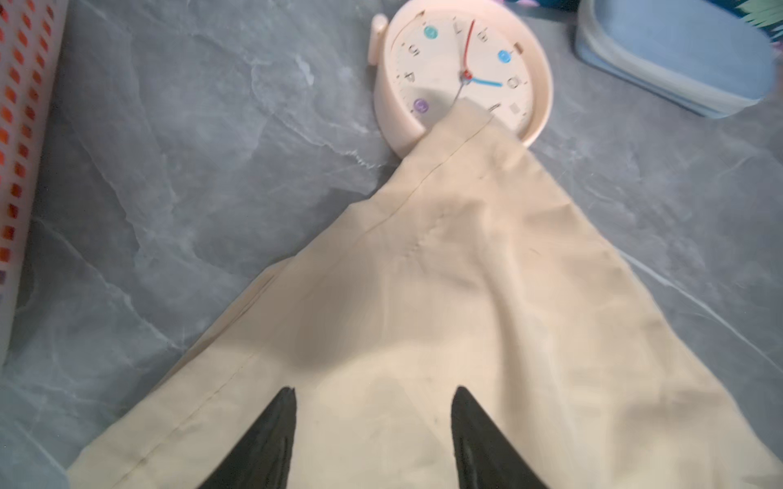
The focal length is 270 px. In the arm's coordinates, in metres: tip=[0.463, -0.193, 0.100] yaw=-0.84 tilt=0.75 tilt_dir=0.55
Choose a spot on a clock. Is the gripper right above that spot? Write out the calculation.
Clock: pixel (452, 49)
Where the gripper would land: (353, 372)
Error right in the image ≈ 0.064 m
Error up in the image ≈ 0.205 m
Image right, in the arm's axes = (cos(yaw), sin(yaw)) = (cos(-0.84), sin(-0.84)) = (0.667, -0.745)
Image up, in the arm's axes = (-sin(yaw), cos(yaw)) = (0.745, 0.667)
Move = error right * image right + error up * image up = 0.064 * (0.667, -0.745) + 0.205 * (0.745, 0.667) = (0.195, 0.089) m
Goal = tip + move = (0.463, -0.193) + (0.195, 0.089) = (0.658, -0.104) m
Distance to move = sqrt(0.195^2 + 0.089^2) = 0.214 m
Lined up (within 0.02 m)? 0.214 >= 0.02, so no
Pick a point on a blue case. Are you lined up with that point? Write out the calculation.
Blue case: pixel (681, 48)
Where the gripper would land: (353, 372)
Error right in the image ≈ 0.276 m
Error up in the image ≈ 0.242 m
Image right, in the arm's axes = (cos(yaw), sin(yaw)) = (cos(-0.84), sin(-0.84)) = (0.667, -0.745)
Image up, in the arm's axes = (-sin(yaw), cos(yaw)) = (0.745, 0.667)
Move = error right * image right + error up * image up = 0.276 * (0.667, -0.745) + 0.242 * (0.745, 0.667) = (0.364, -0.044) m
Goal = tip + move = (0.463, -0.193) + (0.364, -0.044) = (0.827, -0.237) m
Distance to move = sqrt(0.364^2 + (-0.044)^2) = 0.367 m
Lined up (within 0.02 m)? 0.367 >= 0.02, so no
